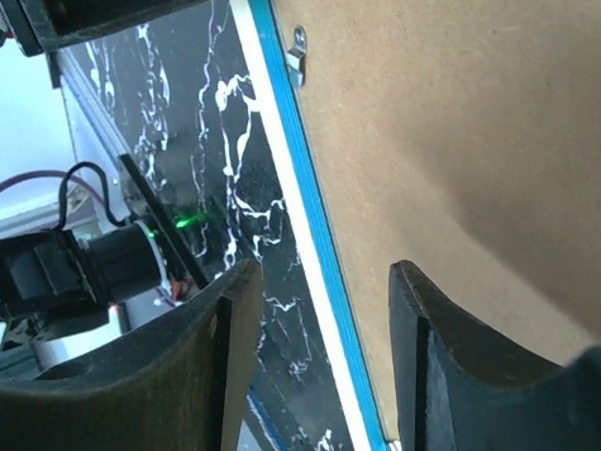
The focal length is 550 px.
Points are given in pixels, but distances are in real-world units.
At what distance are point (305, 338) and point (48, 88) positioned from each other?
1.773 feet

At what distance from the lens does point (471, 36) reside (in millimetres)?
134

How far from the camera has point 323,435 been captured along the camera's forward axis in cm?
35.2

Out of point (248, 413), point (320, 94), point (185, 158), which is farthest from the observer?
point (248, 413)

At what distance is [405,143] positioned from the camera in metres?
0.170

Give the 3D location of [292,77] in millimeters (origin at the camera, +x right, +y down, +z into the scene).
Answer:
(-3, -57, 210)

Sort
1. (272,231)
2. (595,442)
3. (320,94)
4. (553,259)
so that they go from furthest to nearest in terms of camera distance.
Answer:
(272,231)
(320,94)
(553,259)
(595,442)

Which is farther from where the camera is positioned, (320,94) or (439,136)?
(320,94)

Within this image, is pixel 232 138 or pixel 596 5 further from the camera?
pixel 232 138

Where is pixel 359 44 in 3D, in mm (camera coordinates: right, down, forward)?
(19, -57, 171)

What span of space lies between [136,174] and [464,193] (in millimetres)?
420

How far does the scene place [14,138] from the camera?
72.5cm

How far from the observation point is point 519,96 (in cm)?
12.8

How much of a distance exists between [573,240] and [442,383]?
8.1cm

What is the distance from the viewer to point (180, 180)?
1.366 ft

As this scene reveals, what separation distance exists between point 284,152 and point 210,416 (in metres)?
0.143

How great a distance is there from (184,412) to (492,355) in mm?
45

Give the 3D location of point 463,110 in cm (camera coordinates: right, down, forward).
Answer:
(4.4, -3.1, 14.5)

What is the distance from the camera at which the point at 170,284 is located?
1.657 ft

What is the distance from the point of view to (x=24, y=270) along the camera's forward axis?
1.423 ft

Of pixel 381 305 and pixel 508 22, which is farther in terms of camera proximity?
pixel 381 305

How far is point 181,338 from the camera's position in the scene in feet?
0.298

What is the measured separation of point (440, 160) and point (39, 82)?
0.650 meters
